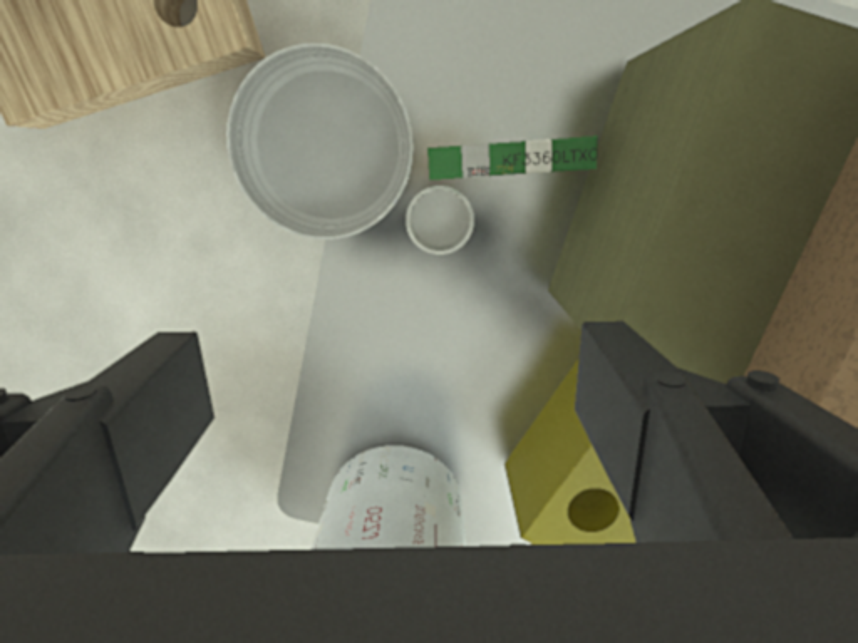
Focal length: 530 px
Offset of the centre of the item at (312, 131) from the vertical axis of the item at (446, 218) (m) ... 0.06
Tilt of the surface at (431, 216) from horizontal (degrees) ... 0
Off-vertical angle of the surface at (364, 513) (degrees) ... 0
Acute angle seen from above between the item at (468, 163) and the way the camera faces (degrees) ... 84
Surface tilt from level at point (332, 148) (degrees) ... 0
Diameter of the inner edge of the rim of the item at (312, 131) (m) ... 0.08
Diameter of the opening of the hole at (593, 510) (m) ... 0.02
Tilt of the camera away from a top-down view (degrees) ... 17
